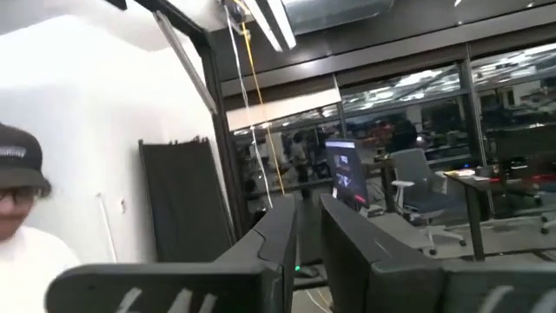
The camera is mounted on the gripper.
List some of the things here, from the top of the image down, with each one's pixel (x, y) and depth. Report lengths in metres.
- fluorescent ceiling light: [288, 38]; 2.420 m
- fluorescent ceiling light: [386, 95]; 3.910 m
- black computer monitor: [344, 161]; 1.514 m
- dark desk: [473, 189]; 2.391 m
- gray office chair: [419, 194]; 3.576 m
- black curtain: [191, 223]; 3.377 m

